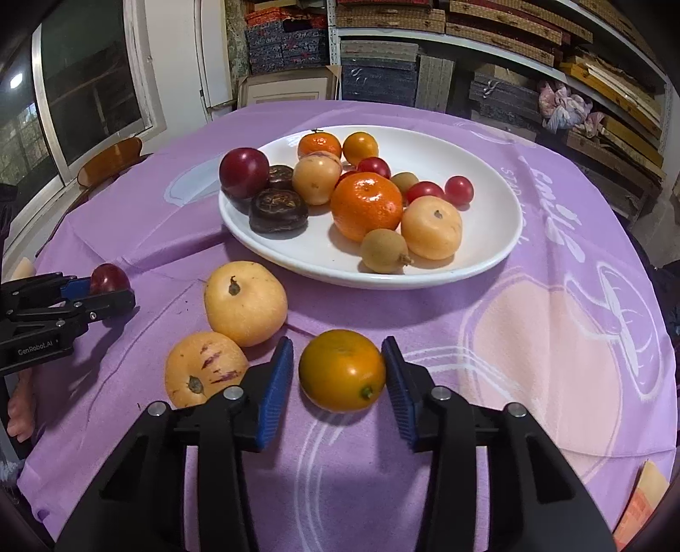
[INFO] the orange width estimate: 1.4 inches
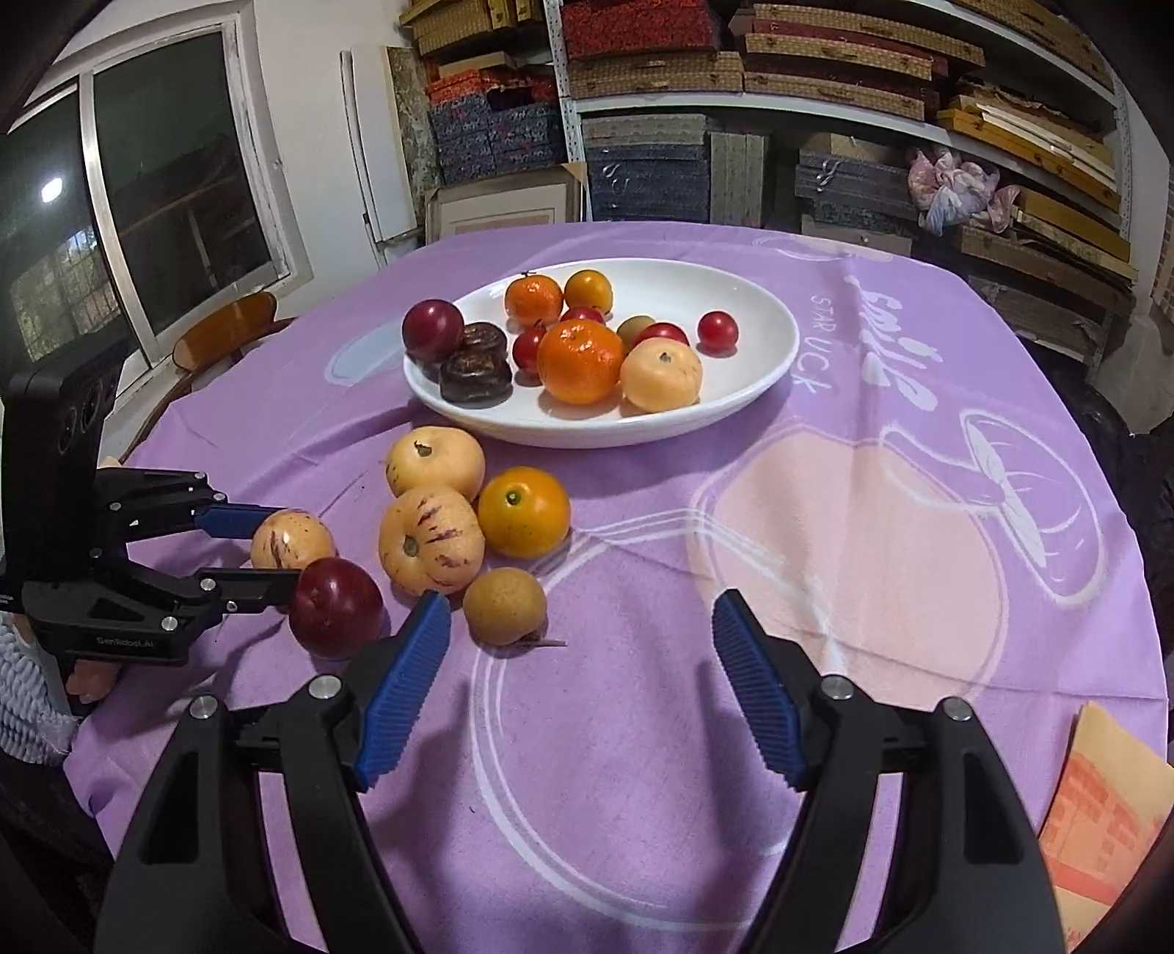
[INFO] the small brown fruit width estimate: 1.2 inches
